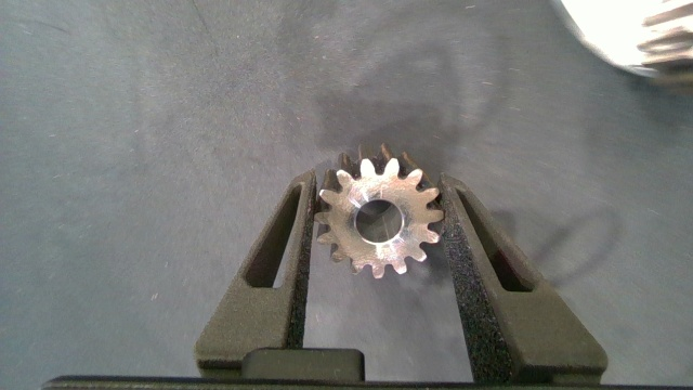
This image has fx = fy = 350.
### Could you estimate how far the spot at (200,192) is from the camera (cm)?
16.4 centimeters

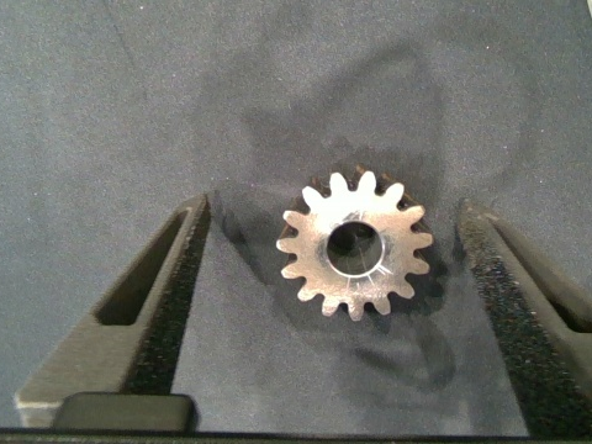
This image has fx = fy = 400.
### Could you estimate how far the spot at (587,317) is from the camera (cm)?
7.9 centimeters

